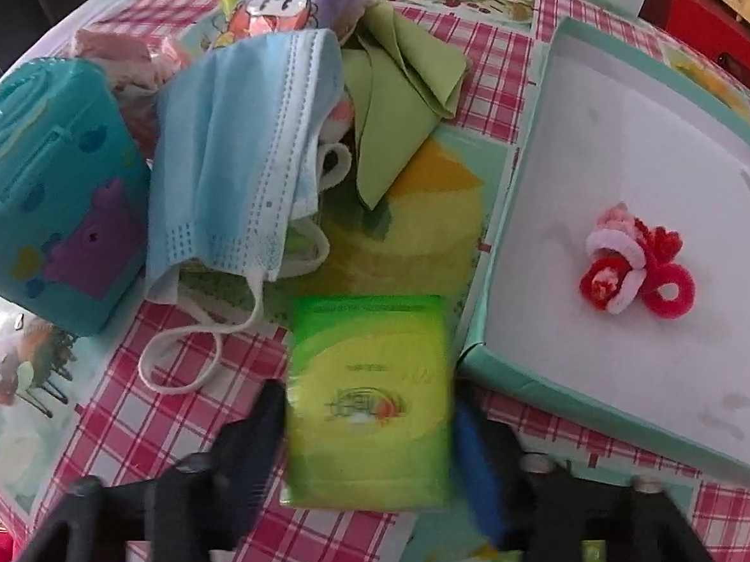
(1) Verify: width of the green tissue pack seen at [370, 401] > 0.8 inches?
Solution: yes
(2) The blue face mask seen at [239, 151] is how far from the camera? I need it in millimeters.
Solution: Its depth is about 112 millimeters.
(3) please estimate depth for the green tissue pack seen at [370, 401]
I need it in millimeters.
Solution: Its depth is about 102 millimeters.
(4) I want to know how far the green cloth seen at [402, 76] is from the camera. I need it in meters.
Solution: 0.158 meters from the camera.
